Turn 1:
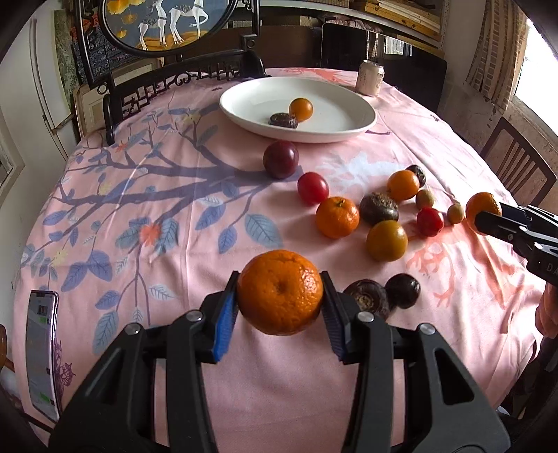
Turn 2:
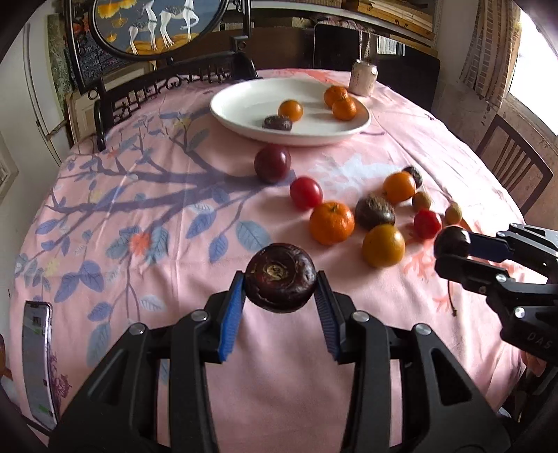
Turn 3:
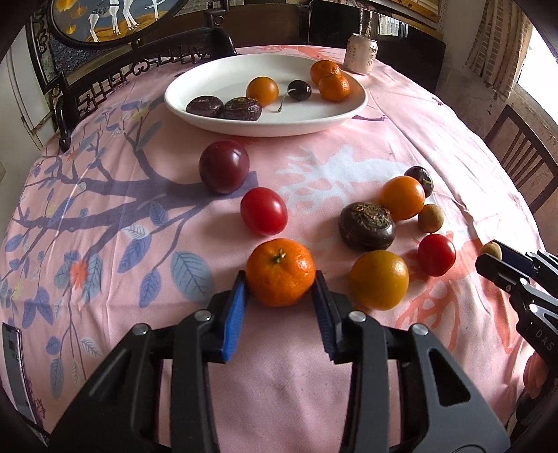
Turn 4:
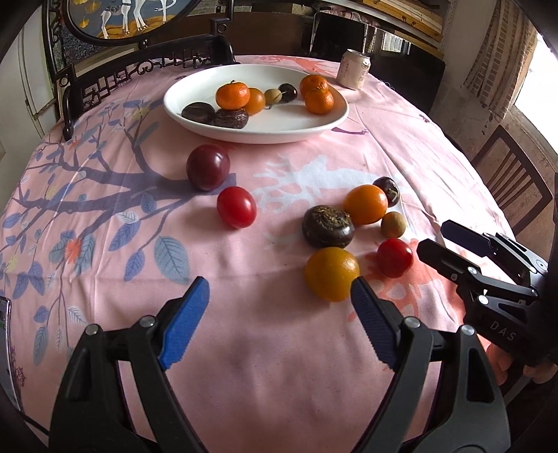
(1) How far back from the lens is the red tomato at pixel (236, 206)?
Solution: 15.2 cm
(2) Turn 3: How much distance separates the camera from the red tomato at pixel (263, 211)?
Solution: 13.1 cm
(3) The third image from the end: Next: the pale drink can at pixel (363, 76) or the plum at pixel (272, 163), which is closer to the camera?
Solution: The plum
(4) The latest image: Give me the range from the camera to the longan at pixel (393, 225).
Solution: 16.6 cm
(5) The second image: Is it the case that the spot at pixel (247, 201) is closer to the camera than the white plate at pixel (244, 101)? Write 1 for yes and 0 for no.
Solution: 1
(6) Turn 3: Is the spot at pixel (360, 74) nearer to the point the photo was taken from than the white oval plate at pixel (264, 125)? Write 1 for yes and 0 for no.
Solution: 0
